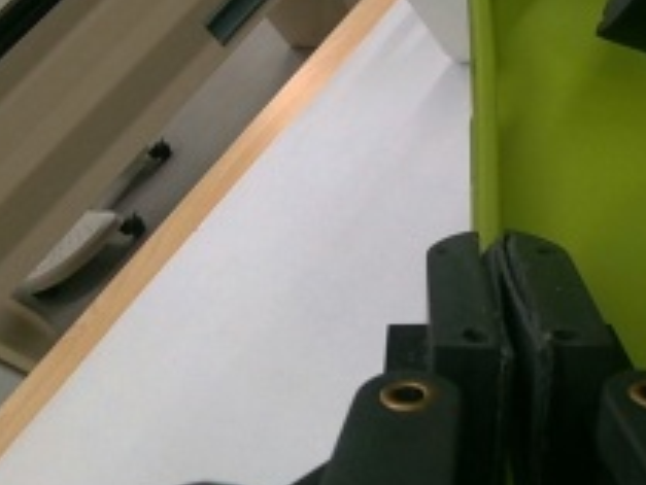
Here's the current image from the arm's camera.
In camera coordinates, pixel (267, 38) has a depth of two hundred thirty-nine centimetres.
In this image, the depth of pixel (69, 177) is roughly one hundred forty-eight centimetres.
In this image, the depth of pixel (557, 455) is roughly seven centimetres.
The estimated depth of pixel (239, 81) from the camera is two hundred twenty-nine centimetres.
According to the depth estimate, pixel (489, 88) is eleven centimetres from the camera.
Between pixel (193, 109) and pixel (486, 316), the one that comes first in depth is pixel (486, 316).
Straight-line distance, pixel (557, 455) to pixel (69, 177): one hundred fifty-two centimetres.
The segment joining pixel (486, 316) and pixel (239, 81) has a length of two hundred twenty-nine centimetres.
